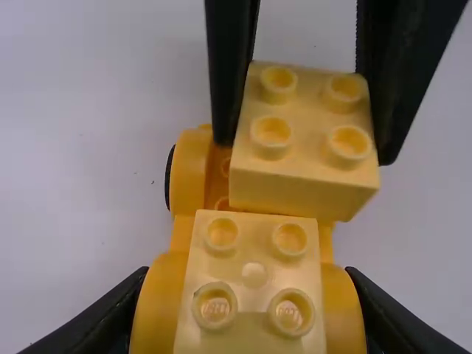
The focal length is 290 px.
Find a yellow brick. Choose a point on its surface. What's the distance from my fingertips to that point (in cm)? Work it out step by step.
Where the fingertips would meet: at (243, 284), depth ~ 9.5 cm
Yellow brick: at (253, 299), depth ~ 6.4 cm
Forward = object depth - fingertip depth = 6.4 - 9.5 = -3.1 cm
Right of the fingertips ~ 0.2 cm
Down from the fingertips ~ -0.8 cm
Total distance = sqrt(forward**2 + right**2 + down**2) = sqrt((-3.1)**2 + 0.2**2 + (-0.8)**2) = 3.2 cm
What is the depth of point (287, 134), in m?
0.066
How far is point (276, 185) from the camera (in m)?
0.068
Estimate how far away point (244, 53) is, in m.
0.061
